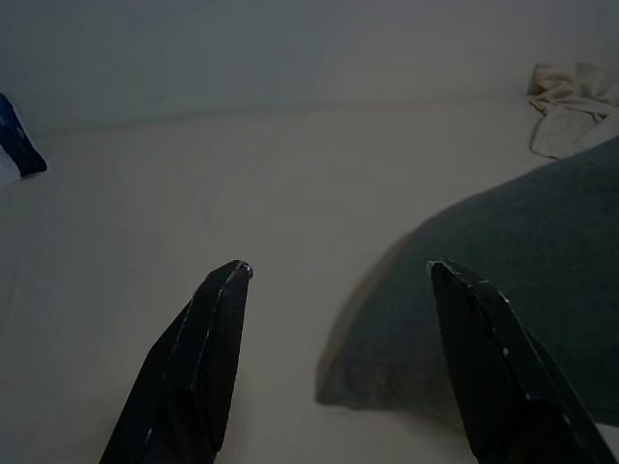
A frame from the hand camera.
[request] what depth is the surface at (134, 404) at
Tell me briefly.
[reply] Depth: 6.7 cm.
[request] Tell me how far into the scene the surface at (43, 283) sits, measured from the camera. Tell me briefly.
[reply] About 47.8 cm from the camera.
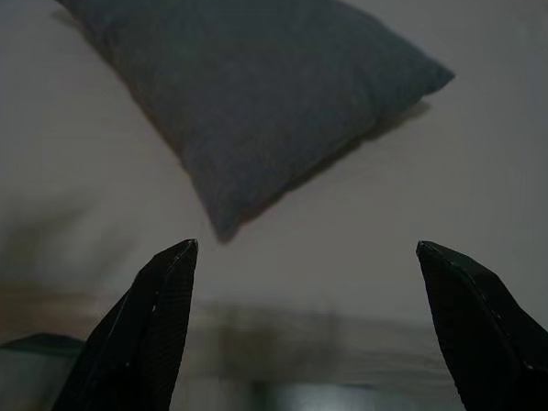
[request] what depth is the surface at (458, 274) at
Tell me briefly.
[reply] Depth: 8.7 cm.
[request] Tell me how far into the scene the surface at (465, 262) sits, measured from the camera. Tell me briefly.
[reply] About 9.1 cm from the camera.
